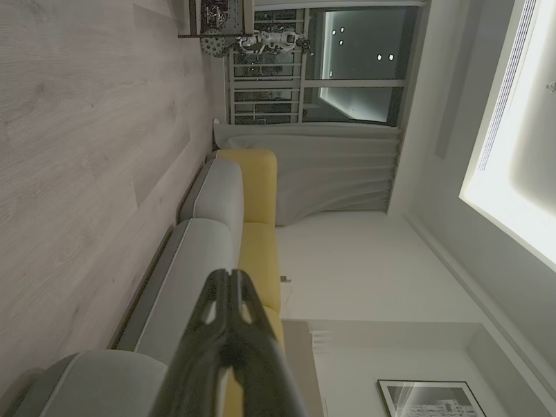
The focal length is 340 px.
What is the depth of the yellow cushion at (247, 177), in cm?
299.9
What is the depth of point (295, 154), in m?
3.590
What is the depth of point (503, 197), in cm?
279.3
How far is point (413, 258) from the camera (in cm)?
319.1
